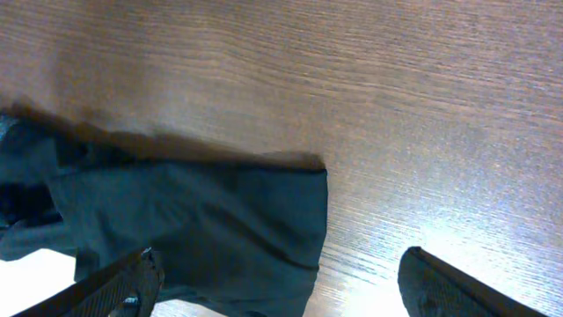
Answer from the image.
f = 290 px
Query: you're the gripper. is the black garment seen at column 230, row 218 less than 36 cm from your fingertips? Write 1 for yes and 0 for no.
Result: 1
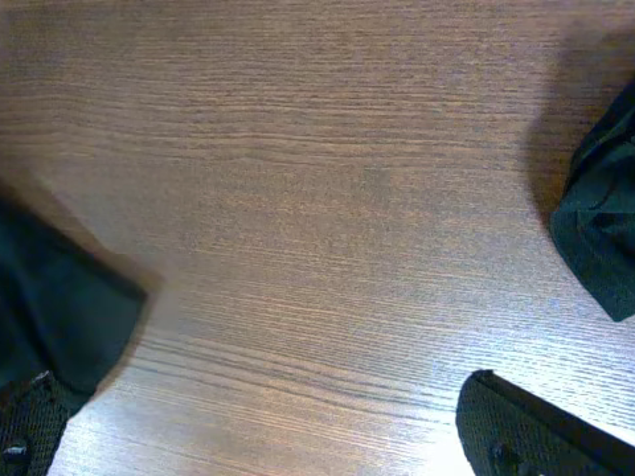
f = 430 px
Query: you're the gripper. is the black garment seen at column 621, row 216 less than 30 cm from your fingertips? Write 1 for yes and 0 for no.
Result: 1
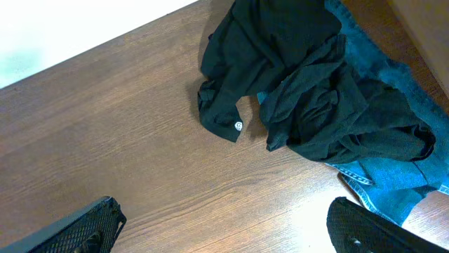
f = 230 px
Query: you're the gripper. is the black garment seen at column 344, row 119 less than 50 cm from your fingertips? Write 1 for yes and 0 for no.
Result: 1
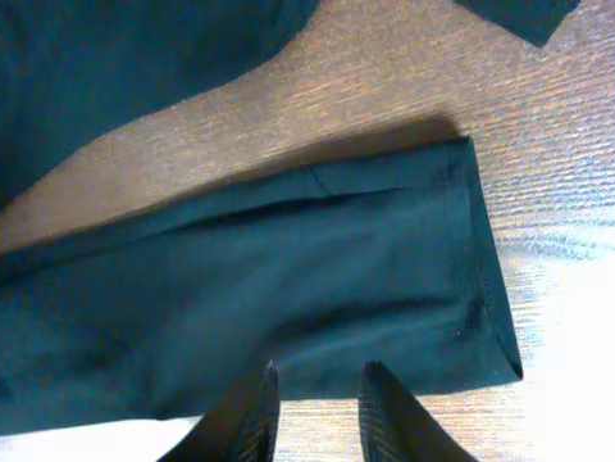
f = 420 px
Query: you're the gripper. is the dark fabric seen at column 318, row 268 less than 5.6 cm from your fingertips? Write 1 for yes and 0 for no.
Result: 0
